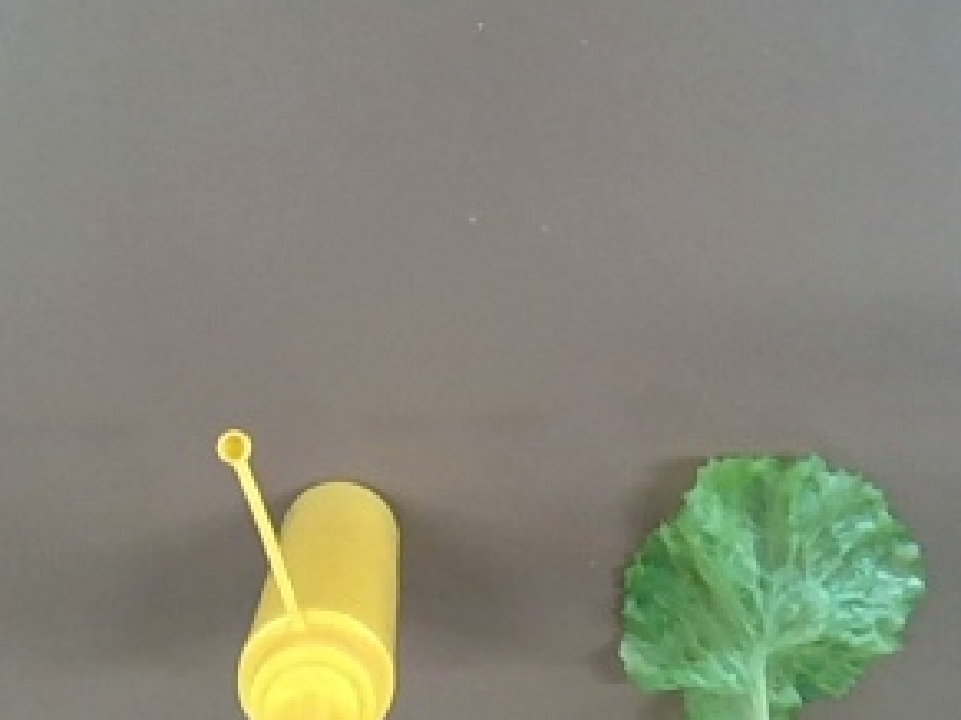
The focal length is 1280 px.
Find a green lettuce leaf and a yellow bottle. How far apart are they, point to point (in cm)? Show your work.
Green lettuce leaf: pixel (777, 579), depth ≈ 50.3 cm
Yellow bottle: pixel (315, 662), depth ≈ 37.2 cm
Difference across the image ≈ 17.4 cm
Depth difference = 50.3 - 37.2 = 13.1 cm
Total distance = sqrt(difference across the image^2 + depth difference^2) = sqrt(17.4^2 + 13.1^2) = 21.8 cm
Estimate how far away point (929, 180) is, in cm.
49.4
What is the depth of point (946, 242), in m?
0.497
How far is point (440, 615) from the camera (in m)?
0.527
